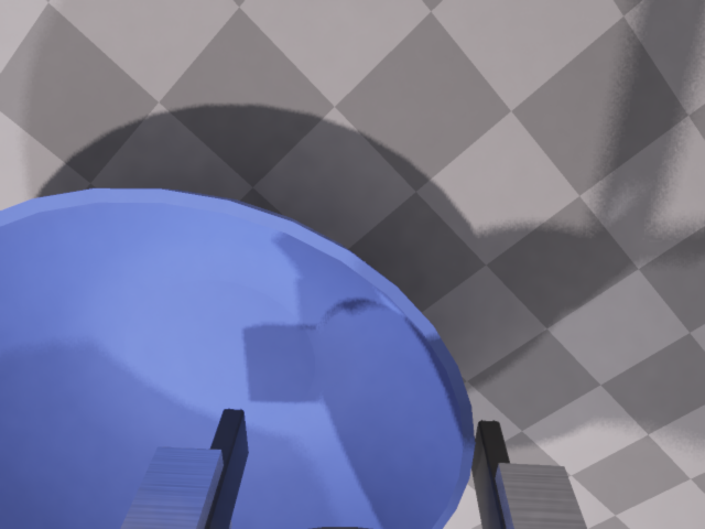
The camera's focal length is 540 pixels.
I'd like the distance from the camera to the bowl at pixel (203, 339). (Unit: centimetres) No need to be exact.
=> ~18 cm
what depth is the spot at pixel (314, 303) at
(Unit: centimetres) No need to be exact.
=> ~17 cm
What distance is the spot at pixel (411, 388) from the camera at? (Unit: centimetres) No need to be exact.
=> ~16 cm
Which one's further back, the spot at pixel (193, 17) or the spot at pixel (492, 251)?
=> The spot at pixel (492, 251)
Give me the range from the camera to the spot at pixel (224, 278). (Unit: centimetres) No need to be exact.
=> ~16 cm
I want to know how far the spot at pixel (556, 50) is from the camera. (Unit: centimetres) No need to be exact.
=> ~13 cm
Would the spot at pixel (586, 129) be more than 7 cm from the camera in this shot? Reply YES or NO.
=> YES
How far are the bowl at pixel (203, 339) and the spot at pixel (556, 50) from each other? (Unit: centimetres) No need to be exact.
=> ~13 cm
